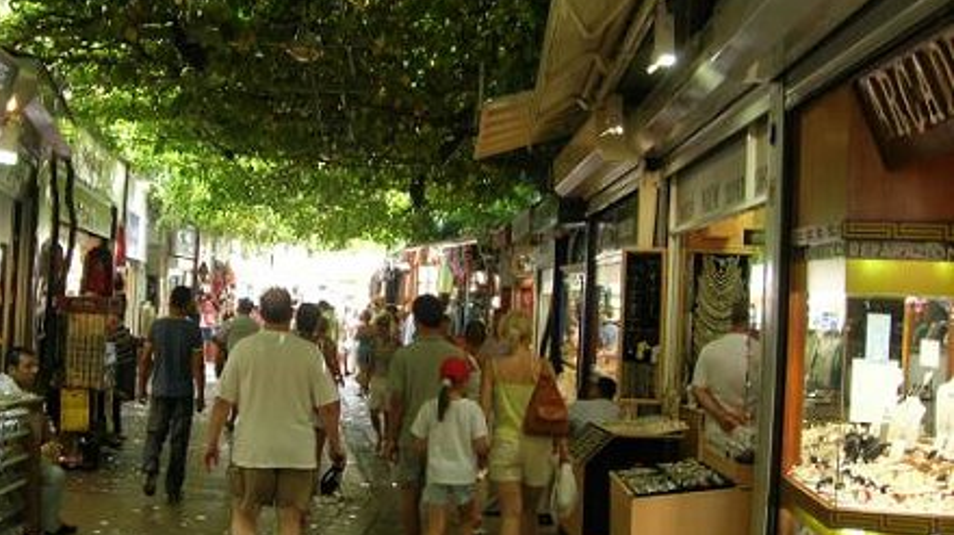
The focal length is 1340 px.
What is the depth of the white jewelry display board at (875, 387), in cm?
617.2
